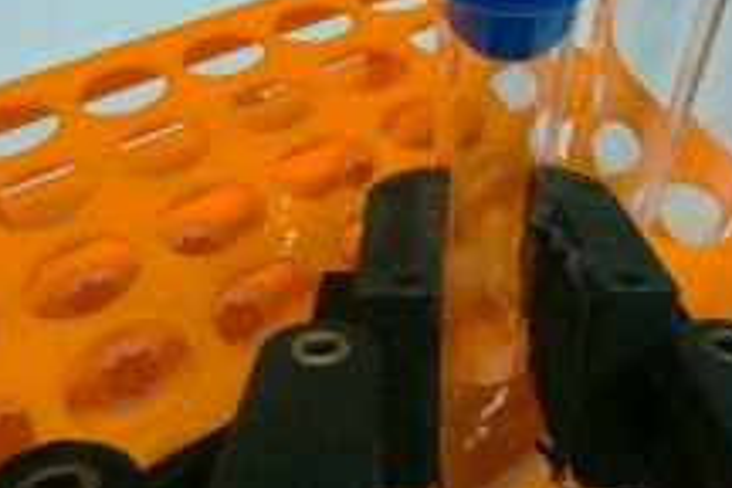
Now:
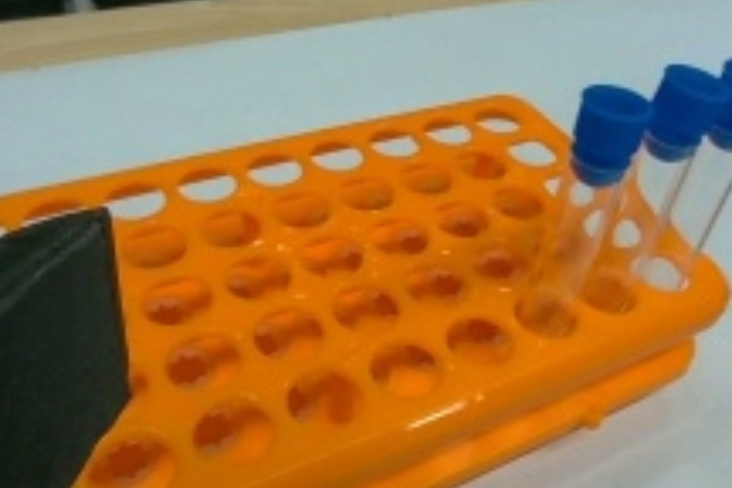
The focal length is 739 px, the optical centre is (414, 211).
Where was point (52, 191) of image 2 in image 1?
out of view
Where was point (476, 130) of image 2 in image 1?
[361, 15]
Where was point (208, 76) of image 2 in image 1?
[22, 6]
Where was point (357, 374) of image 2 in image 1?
out of view
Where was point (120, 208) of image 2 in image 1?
out of view
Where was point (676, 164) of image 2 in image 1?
out of view
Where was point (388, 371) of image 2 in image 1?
out of view
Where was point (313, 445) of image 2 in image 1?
out of view
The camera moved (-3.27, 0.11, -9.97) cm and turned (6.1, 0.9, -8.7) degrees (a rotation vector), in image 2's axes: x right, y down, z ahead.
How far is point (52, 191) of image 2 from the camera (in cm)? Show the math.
Match in image 1: out of view, so can't triangulate
Depth ≈ 22.1 cm
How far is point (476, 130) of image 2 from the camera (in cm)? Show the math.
Match in image 1: (361, 15)
Lens distortion: small
With the camera's turn undone = (361, 15) rotated by (-6.1, -0.9, 8.7) degrees = (374, 90)
Shift in x = 374 − 476 = -102 px
Pixels from centre = 374 − 414 = -40 px
Depth = (focal length × move right − pixels from centre × move ahead) / shift = (739 × (-3.27) − (-40) × (-9.97)) / (-102) = (-2416.53 − 398.8) / (-102) = -2815.33 / (-102) = 27.6 cm
